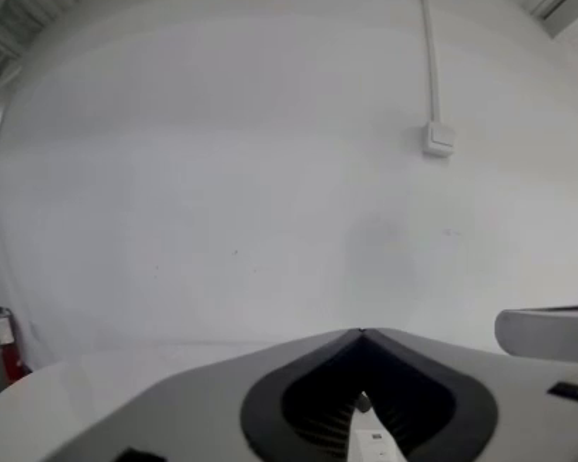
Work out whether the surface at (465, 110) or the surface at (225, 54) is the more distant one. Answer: The surface at (225, 54)
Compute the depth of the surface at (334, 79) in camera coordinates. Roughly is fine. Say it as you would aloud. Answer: Fifty-three centimetres
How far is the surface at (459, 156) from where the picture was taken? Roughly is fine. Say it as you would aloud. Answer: Forty-seven centimetres
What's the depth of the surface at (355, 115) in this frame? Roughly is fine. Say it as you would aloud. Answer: Fifty-two centimetres
